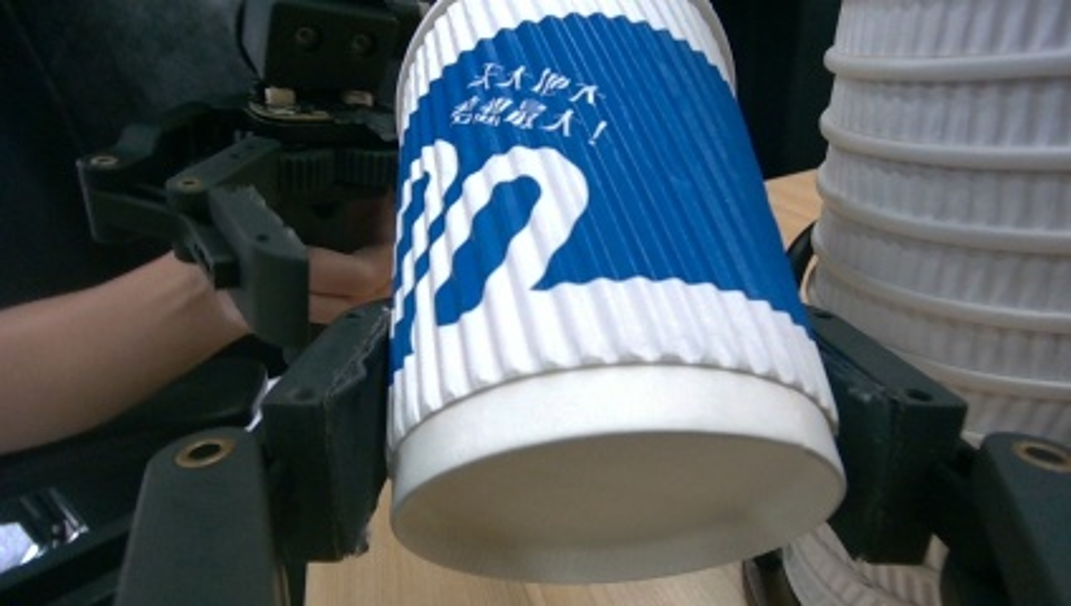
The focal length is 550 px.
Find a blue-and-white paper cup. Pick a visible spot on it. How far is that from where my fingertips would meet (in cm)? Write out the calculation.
Where the fingertips would meet: at (577, 334), depth ≈ 11.2 cm
Blue-and-white paper cup: at (615, 415), depth ≈ 5.6 cm
Forward = object depth - fingertip depth = 5.6 - 11.2 = -5.6 cm
Right of the fingertips ≈ -0.1 cm
Down from the fingertips ≈ 0.5 cm
Distance = sqrt(forward^2 + right^2 + down^2) = sqrt((-5.6)^2 + (-0.1)^2 + 0.5^2) = 5.6 cm
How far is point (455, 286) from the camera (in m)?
0.069
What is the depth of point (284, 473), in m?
0.065
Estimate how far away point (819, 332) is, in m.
0.086
